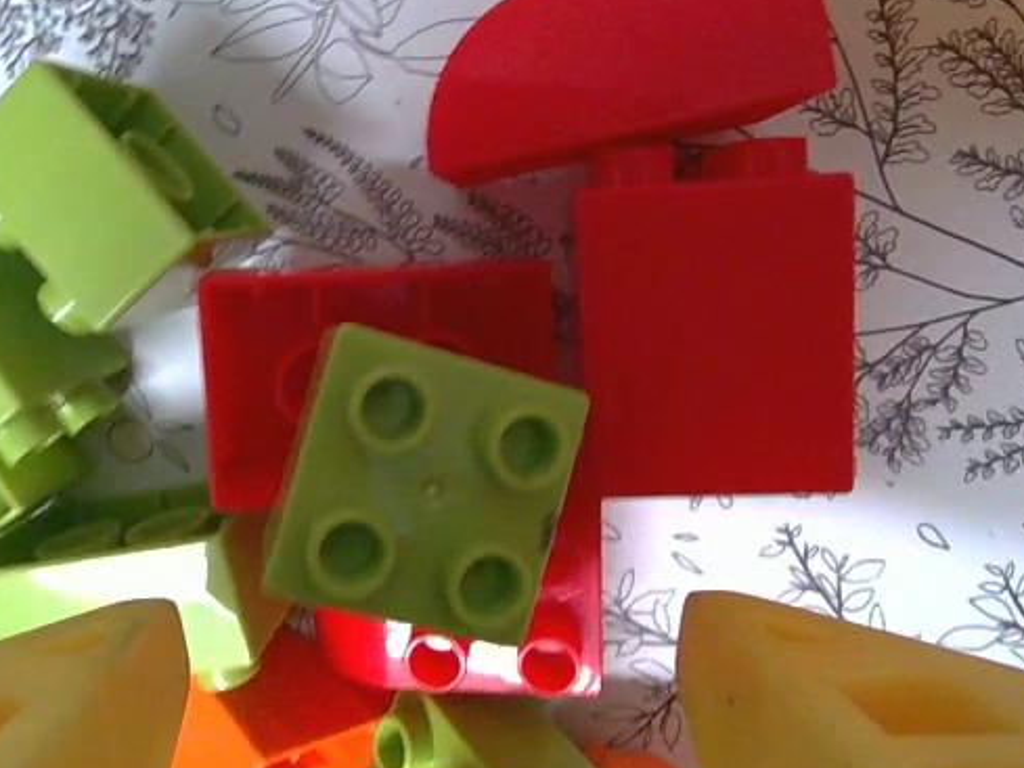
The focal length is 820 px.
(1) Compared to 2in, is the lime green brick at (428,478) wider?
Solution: nope
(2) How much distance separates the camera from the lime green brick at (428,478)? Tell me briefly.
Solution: 3.6in from the camera.
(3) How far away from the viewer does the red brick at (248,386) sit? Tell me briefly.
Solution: The camera is 4.4in from the red brick at (248,386).
